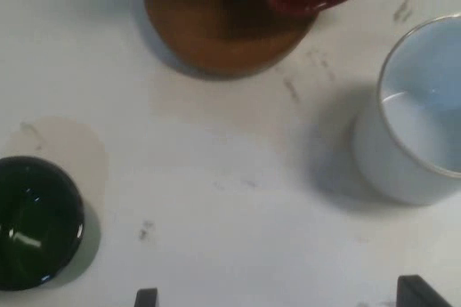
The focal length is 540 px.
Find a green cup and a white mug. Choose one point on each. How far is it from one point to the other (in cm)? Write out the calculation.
Green cup: at (16, 222), depth ≈ 40.3 cm
White mug: at (416, 120), depth ≈ 39.4 cm
Difference in the image plane ≈ 30.3 cm
Depth difference = 40.3 − 39.4 = 0.9 cm
Total distance = √(difference in the image plane² + depth difference²) = √(30.3² + 0.9²) = 30.3 cm
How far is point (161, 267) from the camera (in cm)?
40.1
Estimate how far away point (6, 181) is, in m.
0.37
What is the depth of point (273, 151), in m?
0.41
